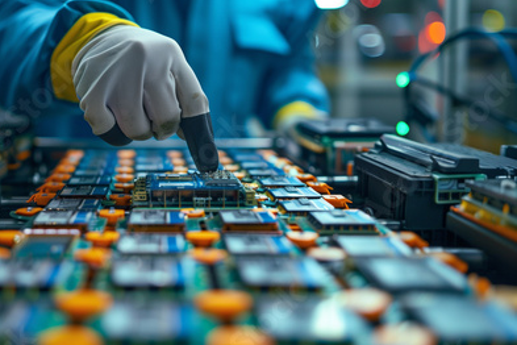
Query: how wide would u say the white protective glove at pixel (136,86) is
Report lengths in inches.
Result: About 4.1 inches.
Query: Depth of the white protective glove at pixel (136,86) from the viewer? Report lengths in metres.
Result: About 0.632 metres.
